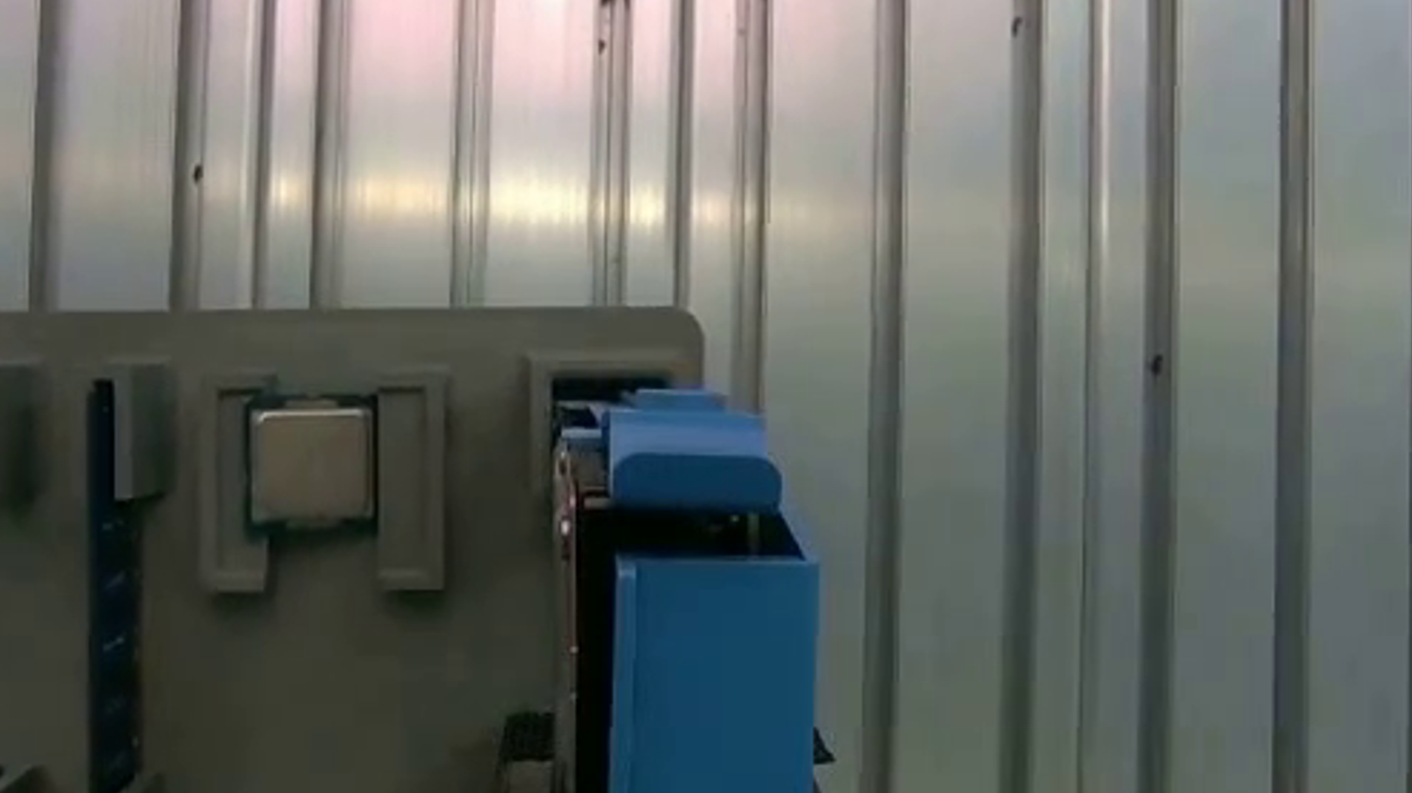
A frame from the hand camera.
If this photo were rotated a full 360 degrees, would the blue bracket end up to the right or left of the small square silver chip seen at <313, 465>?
right
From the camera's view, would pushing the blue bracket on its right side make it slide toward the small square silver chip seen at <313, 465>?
yes
